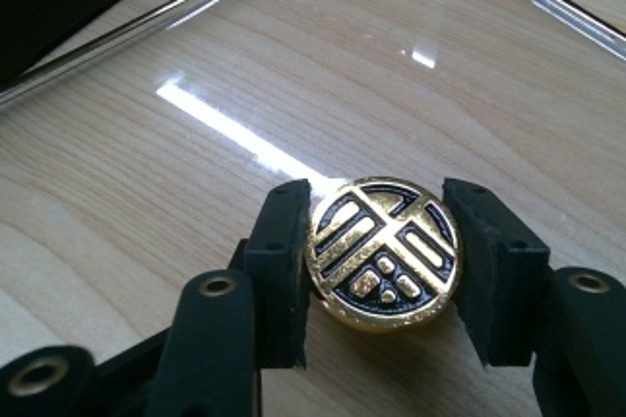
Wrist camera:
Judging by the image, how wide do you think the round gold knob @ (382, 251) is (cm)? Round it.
Around 3 centimeters, I'd say.
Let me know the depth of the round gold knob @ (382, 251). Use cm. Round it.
8 centimeters, roughly.
